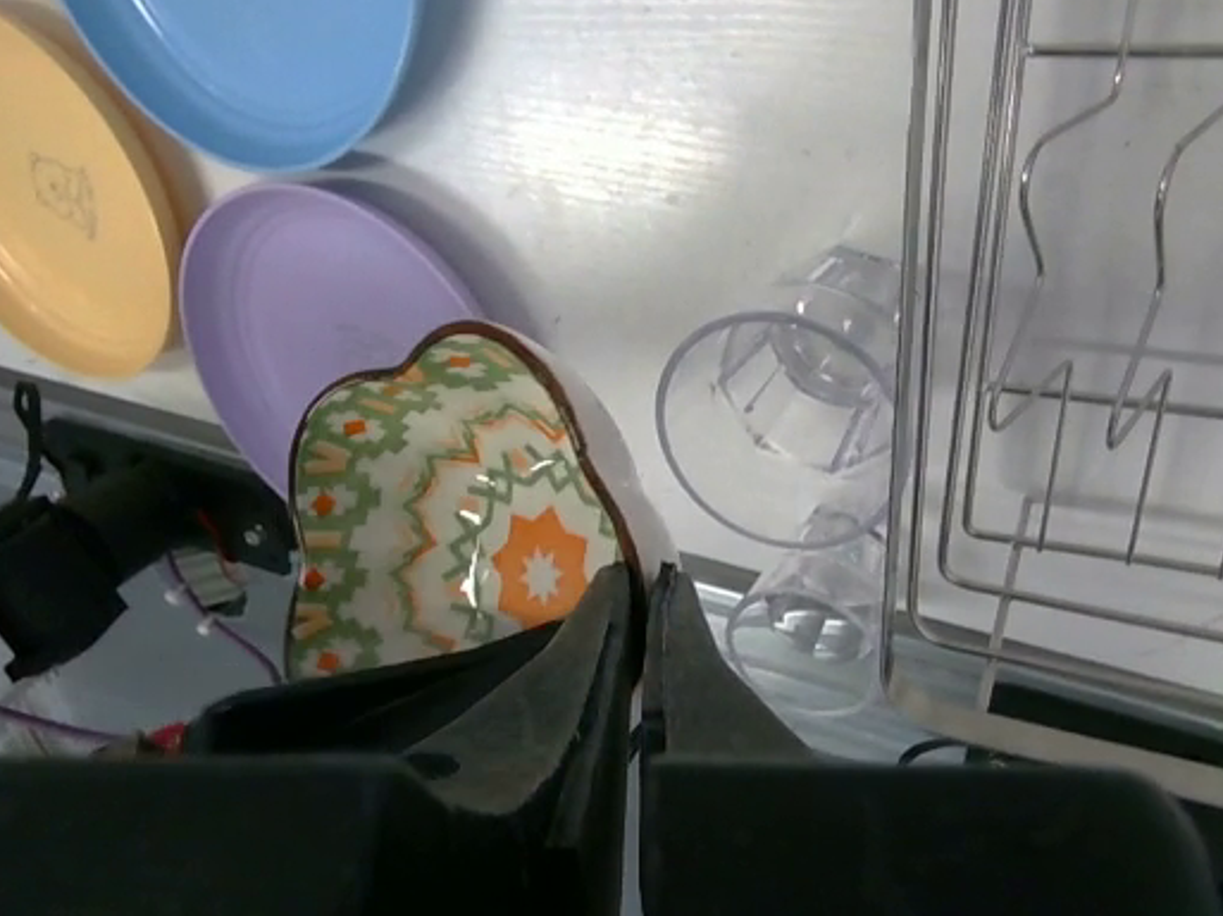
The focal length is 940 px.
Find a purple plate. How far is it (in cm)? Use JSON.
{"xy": [308, 287], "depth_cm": 45.9}
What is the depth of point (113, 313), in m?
0.53
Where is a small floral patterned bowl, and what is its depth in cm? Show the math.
Position in the image: (466, 490)
Edges: (386, 370), (492, 639)
Size in the image = sqrt((492 - 386)**2 + (639 - 370)**2) = 289 px
True size ~ 5.8 cm
Distance = focal length * true size / size in the image = 940 * 5.8 / 289 = 18.9 cm
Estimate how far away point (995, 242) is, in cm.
32.3
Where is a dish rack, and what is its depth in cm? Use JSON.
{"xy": [1162, 416], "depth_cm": 32.8}
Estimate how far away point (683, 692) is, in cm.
9.3
